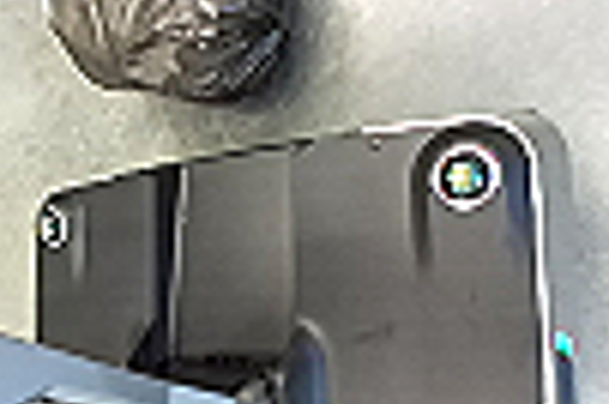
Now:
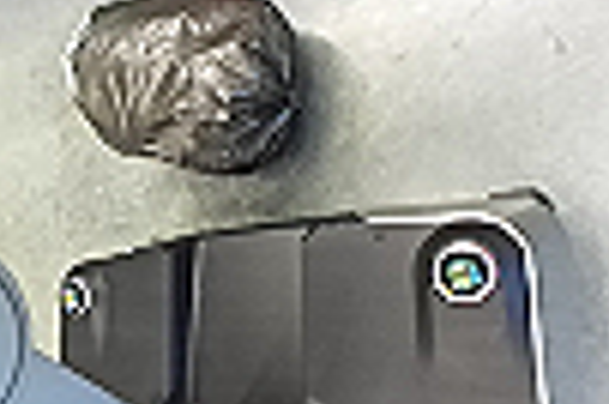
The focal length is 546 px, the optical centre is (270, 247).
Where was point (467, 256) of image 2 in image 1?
[469, 159]
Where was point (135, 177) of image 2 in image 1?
[114, 116]
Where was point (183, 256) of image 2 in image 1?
[166, 183]
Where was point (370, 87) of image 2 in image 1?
[362, 14]
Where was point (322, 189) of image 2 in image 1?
[310, 123]
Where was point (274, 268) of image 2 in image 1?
[262, 188]
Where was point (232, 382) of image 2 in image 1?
[218, 309]
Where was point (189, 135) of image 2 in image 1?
[172, 58]
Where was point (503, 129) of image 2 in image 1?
[498, 54]
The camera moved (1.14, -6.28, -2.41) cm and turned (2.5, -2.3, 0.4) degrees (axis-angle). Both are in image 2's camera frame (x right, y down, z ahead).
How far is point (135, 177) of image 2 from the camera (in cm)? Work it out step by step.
In image 1: (114, 116)
Lens distortion: small
With the camera's turn undone = (114, 116) rotated by (-2.5, 2.3, -0.4) degrees = (138, 143)
Disparity in y = 143 − 177 = -34 px
Pixels from centre = 143 − 247 = -104 px
Depth = (focal length × move down − pixels from centre × move ahead) / disparity = (546 × (-6.28) − (-104) × (-2.41)) / (-34) = (-3428.88 − 250.64) / (-34) = -3679.52 / (-34) = 108.2 cm
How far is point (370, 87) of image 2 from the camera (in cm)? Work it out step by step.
In image 1: (362, 14)
Lens distortion: small
With the camera's turn undone = (362, 14) rotated by (-2.5, 2.3, -0.4) degrees = (381, 39)
Disparity in y = 39 − 87 = -48 px
Pixels from centre = 39 − 247 = -208 px
Depth = (focal length × move down − pixels from centre × move ahead) / disparity = (546 × (-6.28) − (-208) × (-2.41)) / (-48) = (-3428.88 − 501.28) / (-48) = -3930.16 / (-48) = 81.9 cm
